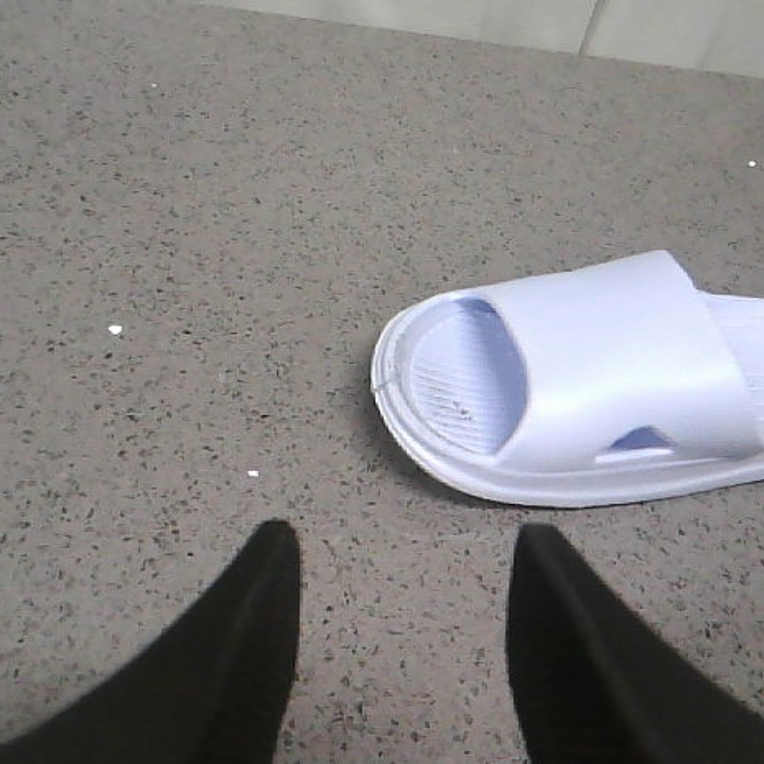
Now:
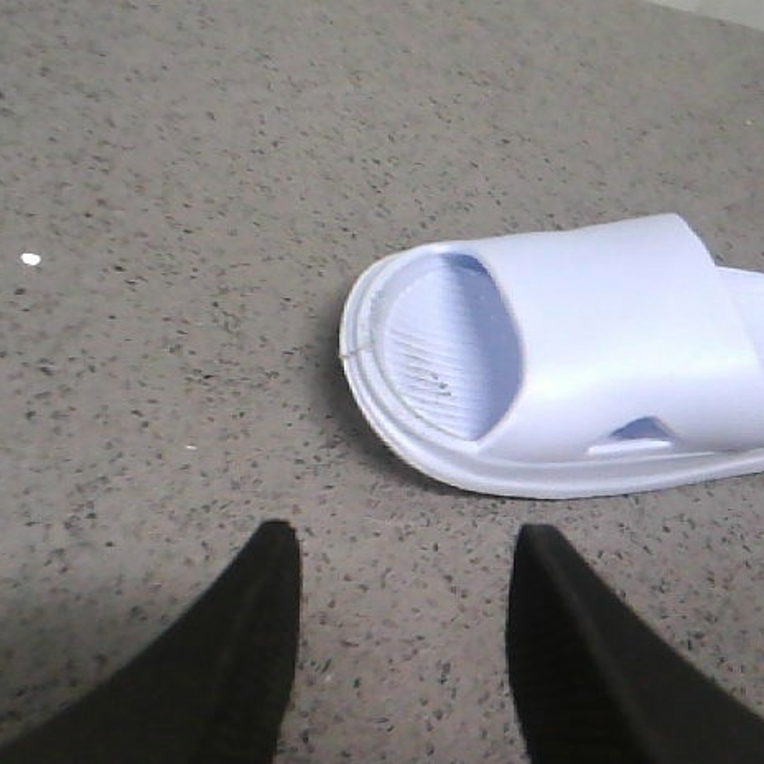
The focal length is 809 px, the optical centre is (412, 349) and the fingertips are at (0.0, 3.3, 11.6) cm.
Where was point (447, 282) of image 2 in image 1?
[465, 324]
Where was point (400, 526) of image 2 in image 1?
[435, 534]
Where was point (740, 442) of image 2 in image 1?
[737, 447]
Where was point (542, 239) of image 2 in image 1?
[544, 281]
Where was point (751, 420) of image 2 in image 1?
[741, 427]
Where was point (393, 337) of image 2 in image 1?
[417, 372]
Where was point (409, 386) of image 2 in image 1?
[432, 412]
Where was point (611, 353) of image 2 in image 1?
[607, 372]
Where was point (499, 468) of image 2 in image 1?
[516, 478]
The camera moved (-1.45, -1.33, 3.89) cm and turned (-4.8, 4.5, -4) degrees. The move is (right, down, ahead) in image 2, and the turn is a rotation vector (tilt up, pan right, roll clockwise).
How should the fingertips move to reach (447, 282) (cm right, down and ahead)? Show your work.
Same point in image 1: (465, 324)
Lens distortion: small
With the camera's turn undone = (465, 324) rotated by (4.8, -4.5, 4) degrees = (406, 258)
Shift in x = 406 - 447 = -41 px
Pixels from centre = 406 - 412 = -6 px
Depth = (focal length * move right - pixels from centre * move ahead) / shift = (809 * (-1.45) - (-6) * 3.89) / (-41) = (-1173.05 - (-23.34)) / (-41) = -1149.71 / (-41) = 28.0 cm
Right of the camera = (x - centre x) * depth / focal length = (447 - 412) * 28.0 / 809 = 1.2 cm
Down from the camera = (y - centre y) * depth / focal length = (282 - 349) * 28.0 / 809 = -2.3 cm
Offset = (right, down, depth) - fingertips = (1.2, -2.3, 28.0) - (0.0, 3.3, 11.6) = (1.2, -5.6, 16.4) cm
Between the fingers? no
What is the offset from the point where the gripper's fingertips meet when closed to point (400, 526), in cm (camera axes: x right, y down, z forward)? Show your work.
Same point in image 1: (435, 534)
Lens distortion: small
With the camera's turn undone = (435, 534) rotated by (4.8, -4.5, 4) degrees = (361, 463)
Shift in y = 463 - 526 = -63 px
Pixels from centre = 463 - 349 = 114 px
Depth = (focal length * move down - pixels from centre * move ahead) / shift = (809 * (-1.33) - 114 * 3.89) / (-63) = (-1075.97 - 443.46) / (-63) = -1519.43 / (-63) = 24.1 cm
Right of the camera = (x - centre x) * depth / focal length = (400 - 412) * 24.1 / 809 = -0.4 cm
Down from the camera = (y - centre y) * depth / focal length = (526 - 349) * 24.1 / 809 = 5.3 cm
Offset = (right, down, depth) - fingertips = (-0.4, 5.3, 24.1) - (0.0, 3.3, 11.6) = (-0.4, 2.0, 12.5) cm
Between the fingers? no
